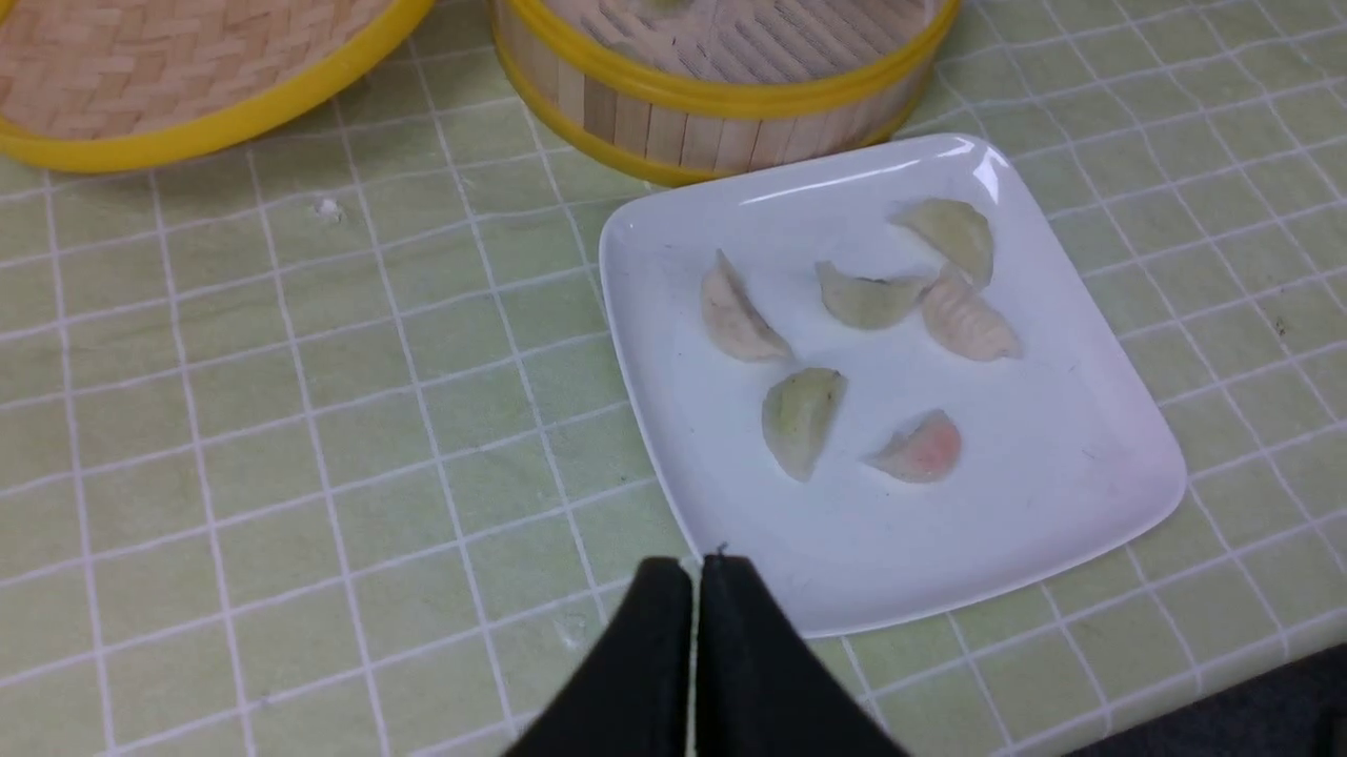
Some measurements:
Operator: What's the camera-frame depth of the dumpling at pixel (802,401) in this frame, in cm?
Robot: 42 centimetres
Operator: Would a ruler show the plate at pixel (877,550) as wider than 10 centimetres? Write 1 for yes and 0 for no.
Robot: 1
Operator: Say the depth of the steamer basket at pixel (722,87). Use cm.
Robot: 45 centimetres
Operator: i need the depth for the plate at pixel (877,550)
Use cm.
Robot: 42 centimetres
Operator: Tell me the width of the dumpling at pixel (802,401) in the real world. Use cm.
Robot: 3 centimetres
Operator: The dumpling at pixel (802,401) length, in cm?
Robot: 5 centimetres
